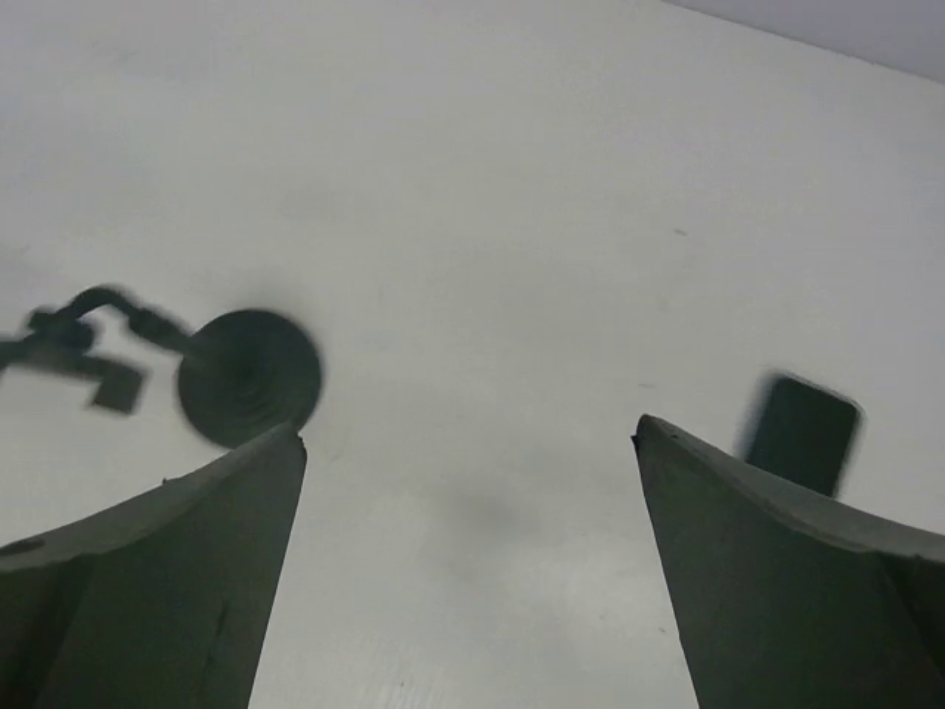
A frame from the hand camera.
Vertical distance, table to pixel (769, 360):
0 centimetres
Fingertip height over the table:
28 centimetres
